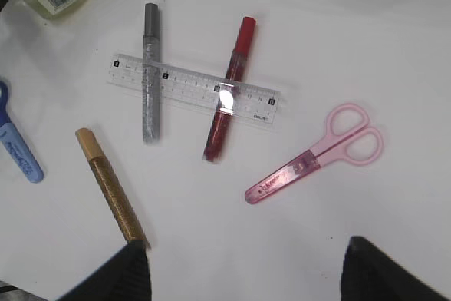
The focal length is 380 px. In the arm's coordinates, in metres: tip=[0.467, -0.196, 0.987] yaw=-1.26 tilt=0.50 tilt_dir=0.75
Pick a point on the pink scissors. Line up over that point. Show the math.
Pink scissors: pixel (330, 150)
Going straight down, the gripper lands at: (293, 203)
Offset right in the picture ~ 0.031 m
Offset up in the picture ~ 0.046 m
Picture right, in the arm's axes = (cos(yaw), sin(yaw)) = (cos(-1.26), sin(-1.26)) = (0.306, -0.952)
Picture up, in the arm's axes = (-sin(yaw), cos(yaw)) = (0.952, 0.306)
Move = offset right * picture right + offset up * picture up = 0.031 * (0.306, -0.952) + 0.046 * (0.952, 0.306) = (0.053, -0.015) m
Target = tip + move = (0.467, -0.196) + (0.053, -0.015) = (0.520, -0.211) m
Length of the move = sqrt(0.053**2 + (-0.015)**2) = 0.055 m
Lined up to begin with (within 0.02 m)? 0.055 >= 0.02, so no
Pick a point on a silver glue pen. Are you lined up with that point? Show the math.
Silver glue pen: pixel (150, 81)
Going straight down, the gripper lands at: (293, 203)
Offset right in the picture ~ -0.126 m
Offset up in the picture ~ 0.111 m
Picture right, in the arm's axes = (cos(yaw), sin(yaw)) = (cos(-1.26), sin(-1.26)) = (0.306, -0.952)
Picture up, in the arm's axes = (-sin(yaw), cos(yaw)) = (0.952, 0.306)
Move = offset right * picture right + offset up * picture up = -0.126 * (0.306, -0.952) + 0.111 * (0.952, 0.306) = (0.067, 0.154) m
Target = tip + move = (0.467, -0.196) + (0.067, 0.154) = (0.534, -0.042) m
Length of the move = sqrt(0.067**2 + 0.154**2) = 0.168 m
Lined up (within 0.02 m)? 0.168 >= 0.02, so no
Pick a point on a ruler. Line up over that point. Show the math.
Ruler: pixel (189, 87)
Going straight down, the gripper lands at: (293, 203)
Offset right in the picture ~ -0.090 m
Offset up in the picture ~ 0.102 m
Picture right, in the arm's axes = (cos(yaw), sin(yaw)) = (cos(-1.26), sin(-1.26)) = (0.306, -0.952)
Picture up, in the arm's axes = (-sin(yaw), cos(yaw)) = (0.952, 0.306)
Move = offset right * picture right + offset up * picture up = -0.090 * (0.306, -0.952) + 0.102 * (0.952, 0.306) = (0.070, 0.117) m
Target = tip + move = (0.467, -0.196) + (0.070, 0.117) = (0.537, -0.079) m
Length of the move = sqrt(0.070**2 + 0.117**2) = 0.136 m
Lined up to begin with (within 0.02 m)? 0.136 >= 0.02, so no
